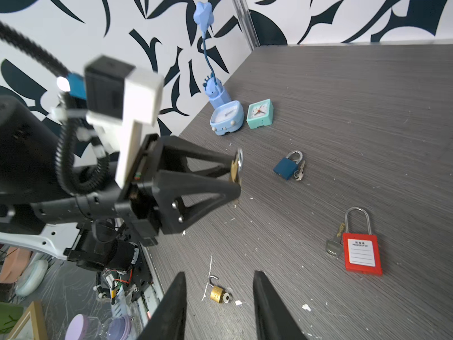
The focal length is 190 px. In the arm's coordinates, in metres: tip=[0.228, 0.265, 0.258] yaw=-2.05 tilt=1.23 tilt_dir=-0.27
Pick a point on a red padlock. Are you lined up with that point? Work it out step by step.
Red padlock: pixel (362, 253)
Going straight down, the gripper lands at: (310, 320)
Offset right in the image ≈ 0.088 m
Offset up in the image ≈ 0.063 m
Image right, in the arm's axes = (cos(yaw), sin(yaw)) = (cos(-2.05), sin(-2.05)) = (-0.461, -0.887)
Image up, in the arm's axes = (-sin(yaw), cos(yaw)) = (0.887, -0.461)
Move = offset right × image right + offset up × image up = 0.088 × (-0.461, -0.887) + 0.063 × (0.887, -0.461) = (0.015, -0.107) m
Goal = tip + move = (0.228, 0.265) + (0.015, -0.107) = (0.243, 0.158) m
Distance to move = √(0.015² + (-0.107)²) = 0.108 m
Lined up (within 0.02 m)? 0.108 ≥ 0.02, so no
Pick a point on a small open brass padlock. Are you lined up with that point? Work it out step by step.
Small open brass padlock: pixel (217, 292)
Going straight down, the gripper lands at: (310, 320)
Offset right in the image ≈ -0.140 m
Offset up in the image ≈ 0.042 m
Image right, in the arm's axes = (cos(yaw), sin(yaw)) = (cos(-2.05), sin(-2.05)) = (-0.461, -0.887)
Image up, in the arm's axes = (-sin(yaw), cos(yaw)) = (0.887, -0.461)
Move = offset right × image right + offset up × image up = -0.140 × (-0.461, -0.887) + 0.042 × (0.887, -0.461) = (0.102, 0.105) m
Goal = tip + move = (0.228, 0.265) + (0.102, 0.105) = (0.330, 0.370) m
Distance to move = √(0.102² + 0.105²) = 0.146 m
Lined up (within 0.02 m)? 0.146 ≥ 0.02, so no
